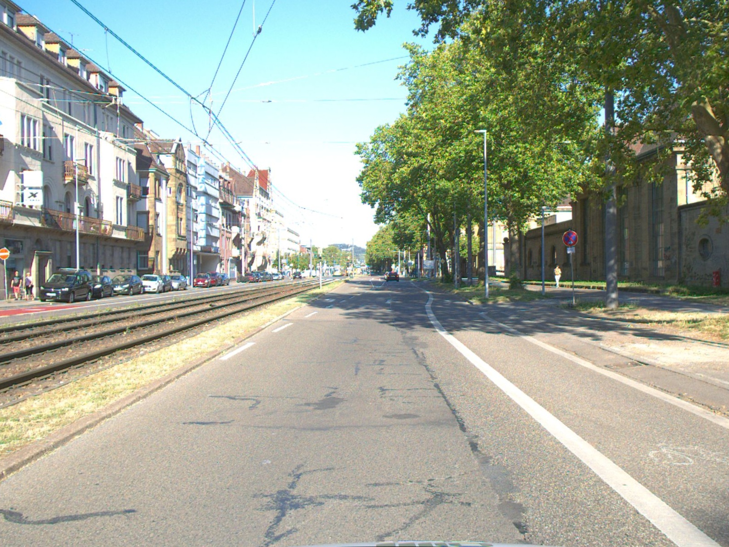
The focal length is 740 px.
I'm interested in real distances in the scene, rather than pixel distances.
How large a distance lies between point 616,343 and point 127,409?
1101 centimetres

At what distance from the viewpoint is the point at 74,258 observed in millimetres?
56831

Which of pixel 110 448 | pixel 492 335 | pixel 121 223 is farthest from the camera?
pixel 121 223

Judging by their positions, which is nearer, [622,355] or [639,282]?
[622,355]

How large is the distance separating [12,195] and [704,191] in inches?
1540

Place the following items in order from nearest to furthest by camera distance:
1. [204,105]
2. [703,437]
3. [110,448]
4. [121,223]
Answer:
[110,448]
[703,437]
[204,105]
[121,223]

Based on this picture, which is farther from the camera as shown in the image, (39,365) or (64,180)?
(64,180)

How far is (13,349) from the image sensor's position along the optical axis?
15674 mm

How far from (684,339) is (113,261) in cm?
5786

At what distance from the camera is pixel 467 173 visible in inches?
1874

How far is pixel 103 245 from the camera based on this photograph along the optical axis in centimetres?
6286

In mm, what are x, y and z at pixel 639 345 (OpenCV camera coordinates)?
(5674, 1420, 14965)

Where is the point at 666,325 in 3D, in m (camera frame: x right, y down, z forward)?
(7.84, 1.30, 18.80)

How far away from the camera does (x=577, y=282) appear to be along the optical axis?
2133 inches

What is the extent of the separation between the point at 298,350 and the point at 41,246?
42.8 m

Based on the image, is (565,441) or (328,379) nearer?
(565,441)

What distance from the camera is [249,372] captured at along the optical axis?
37.1 feet

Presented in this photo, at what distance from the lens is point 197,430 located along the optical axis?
7192 millimetres

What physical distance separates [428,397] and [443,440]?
2.30 metres

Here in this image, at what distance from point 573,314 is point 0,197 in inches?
1415

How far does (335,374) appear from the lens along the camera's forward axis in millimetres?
11181

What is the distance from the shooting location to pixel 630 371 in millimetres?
11976

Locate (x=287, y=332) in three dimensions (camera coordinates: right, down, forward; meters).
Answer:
(-1.94, 1.43, 18.59)
